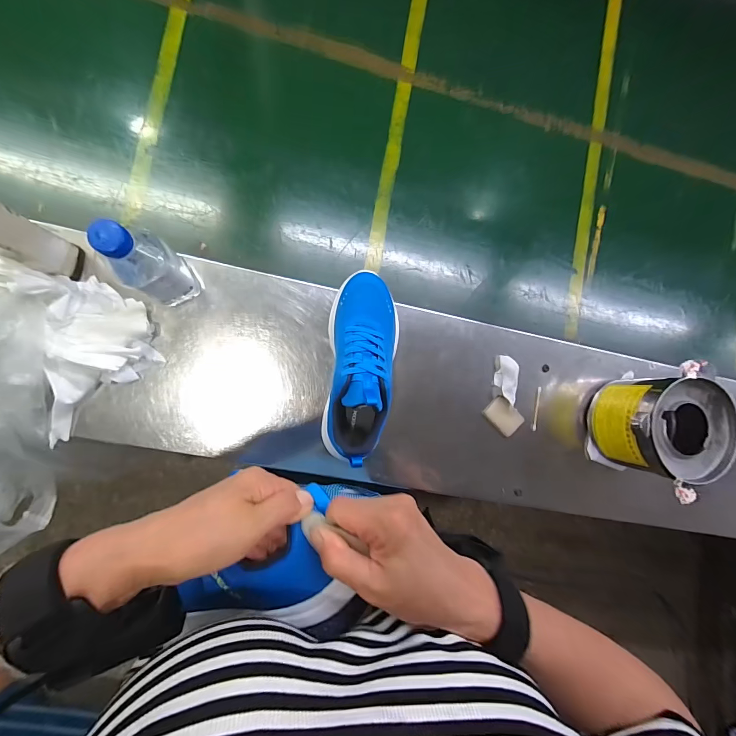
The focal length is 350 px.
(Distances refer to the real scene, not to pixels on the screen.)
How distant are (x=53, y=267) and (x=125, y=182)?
0.539ft

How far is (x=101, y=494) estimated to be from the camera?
43.26 inches

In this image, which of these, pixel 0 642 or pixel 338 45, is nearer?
pixel 0 642

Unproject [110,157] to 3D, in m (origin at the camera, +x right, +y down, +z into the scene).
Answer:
(-0.364, -0.297, 0.496)

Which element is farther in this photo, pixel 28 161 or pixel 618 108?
pixel 618 108

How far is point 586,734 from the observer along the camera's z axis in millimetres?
240

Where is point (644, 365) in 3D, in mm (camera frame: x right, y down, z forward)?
(455, -3, 580)

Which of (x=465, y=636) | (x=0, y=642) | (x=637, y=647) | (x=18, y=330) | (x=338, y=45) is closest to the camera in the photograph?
(x=0, y=642)

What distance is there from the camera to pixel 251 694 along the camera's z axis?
0.574 ft

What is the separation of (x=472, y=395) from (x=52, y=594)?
19.31 inches

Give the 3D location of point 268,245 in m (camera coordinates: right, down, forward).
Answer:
(-0.148, -0.183, 0.526)

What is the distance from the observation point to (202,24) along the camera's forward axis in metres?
0.523

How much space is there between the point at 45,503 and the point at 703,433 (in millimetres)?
979

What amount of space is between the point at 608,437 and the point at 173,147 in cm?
76.5

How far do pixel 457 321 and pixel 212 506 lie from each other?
42.7 cm

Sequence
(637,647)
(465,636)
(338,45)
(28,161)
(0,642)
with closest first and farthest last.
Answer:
(0,642)
(465,636)
(28,161)
(338,45)
(637,647)

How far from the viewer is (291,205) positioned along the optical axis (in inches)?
21.04

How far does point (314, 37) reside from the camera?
0.539 m

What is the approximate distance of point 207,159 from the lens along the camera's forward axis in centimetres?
52.1

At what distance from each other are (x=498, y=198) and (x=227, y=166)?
437 millimetres

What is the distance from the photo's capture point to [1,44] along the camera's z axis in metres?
0.467

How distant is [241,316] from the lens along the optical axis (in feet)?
1.622

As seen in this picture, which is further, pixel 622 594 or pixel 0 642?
pixel 622 594
